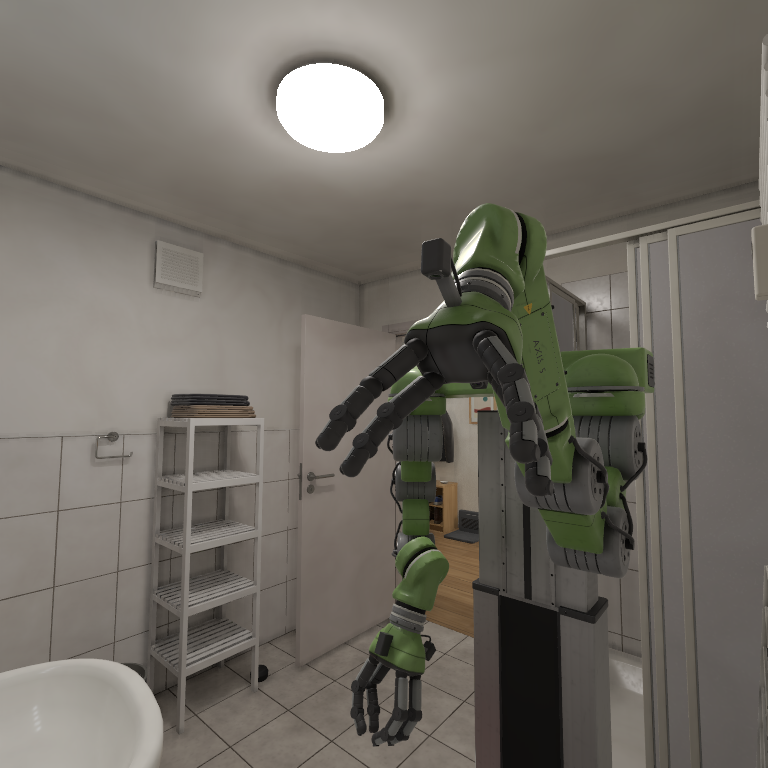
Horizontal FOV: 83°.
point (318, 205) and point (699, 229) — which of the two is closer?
point (699, 229)

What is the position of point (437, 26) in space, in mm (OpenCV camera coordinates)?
(143, -956, 1161)

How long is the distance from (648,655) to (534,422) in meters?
1.565

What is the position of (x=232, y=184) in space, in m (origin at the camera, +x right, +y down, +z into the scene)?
(-0.686, -0.903, 1.963)

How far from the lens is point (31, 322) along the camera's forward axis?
6.143ft

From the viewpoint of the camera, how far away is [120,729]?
863mm

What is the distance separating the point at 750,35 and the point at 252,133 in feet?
5.072

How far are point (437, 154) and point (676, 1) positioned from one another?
2.717 ft

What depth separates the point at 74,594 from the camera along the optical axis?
1.946 meters

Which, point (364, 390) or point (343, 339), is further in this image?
point (343, 339)

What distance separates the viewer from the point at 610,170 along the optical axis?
6.033ft

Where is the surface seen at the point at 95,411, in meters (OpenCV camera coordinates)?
(-1.357, 0.129, 2.040)

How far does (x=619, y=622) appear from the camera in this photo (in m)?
2.157

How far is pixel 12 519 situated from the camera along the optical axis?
1795mm

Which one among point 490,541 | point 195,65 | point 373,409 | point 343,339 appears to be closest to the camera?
point 490,541

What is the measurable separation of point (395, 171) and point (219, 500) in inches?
77.49

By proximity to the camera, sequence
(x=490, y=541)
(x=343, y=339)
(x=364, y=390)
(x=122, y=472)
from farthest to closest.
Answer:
(x=343, y=339), (x=122, y=472), (x=490, y=541), (x=364, y=390)

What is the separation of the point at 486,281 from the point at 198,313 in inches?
93.72

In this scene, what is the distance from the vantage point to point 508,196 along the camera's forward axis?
6.761 feet

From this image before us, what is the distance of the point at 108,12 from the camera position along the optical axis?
112.4cm

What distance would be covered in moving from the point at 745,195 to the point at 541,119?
1.140 metres

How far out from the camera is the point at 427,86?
1.373m

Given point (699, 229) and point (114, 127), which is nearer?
point (699, 229)
